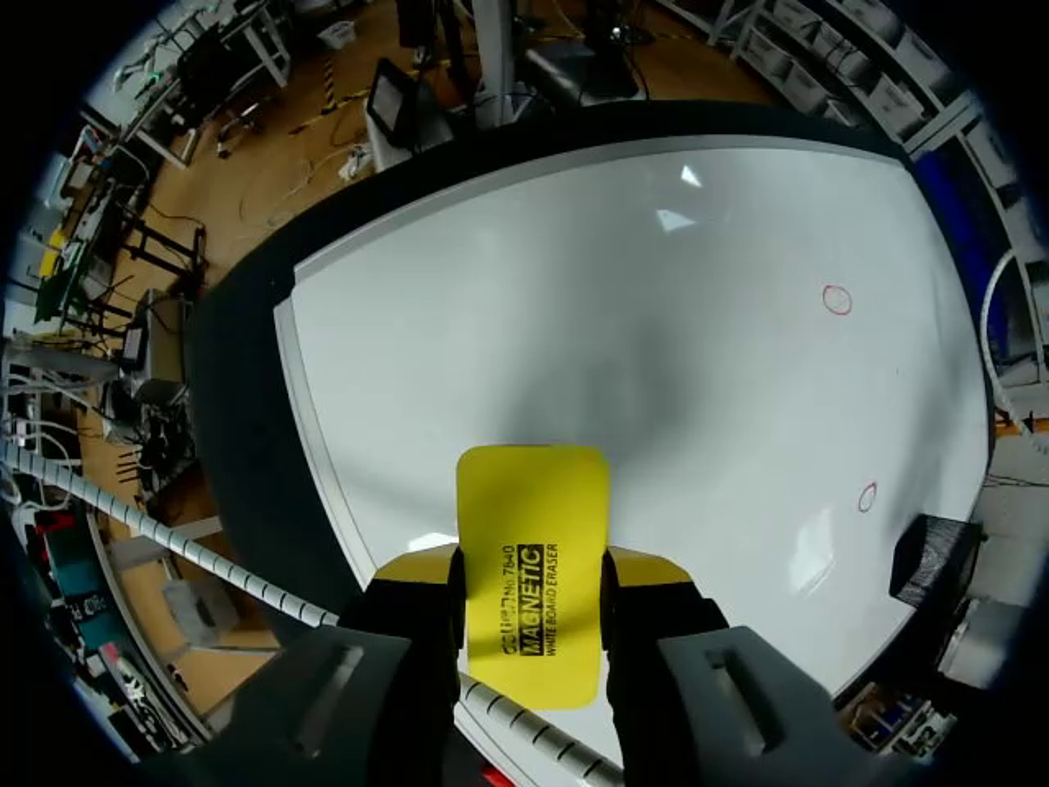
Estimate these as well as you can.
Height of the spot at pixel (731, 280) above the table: 0.0 centimeters
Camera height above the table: 17.8 centimeters
